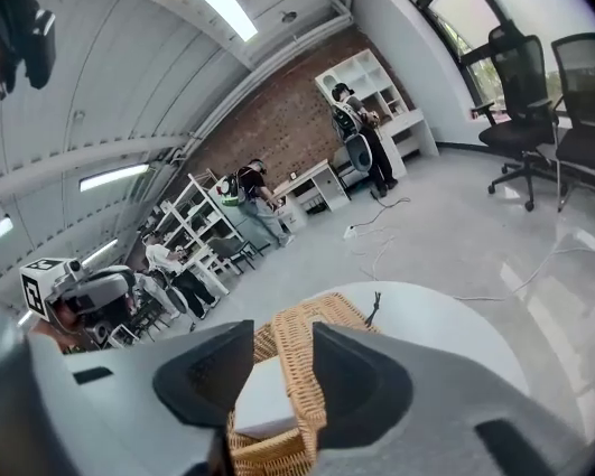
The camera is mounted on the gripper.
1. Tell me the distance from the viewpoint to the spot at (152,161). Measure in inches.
Looks like 102 in.
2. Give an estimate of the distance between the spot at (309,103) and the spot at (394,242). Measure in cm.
Just about 270 cm.
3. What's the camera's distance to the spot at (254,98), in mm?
I'd say 2529 mm.
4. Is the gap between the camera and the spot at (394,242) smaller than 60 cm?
No
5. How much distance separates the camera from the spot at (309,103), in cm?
251 cm from the camera.
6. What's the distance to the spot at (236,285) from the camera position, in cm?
Somewhere near 262 cm.
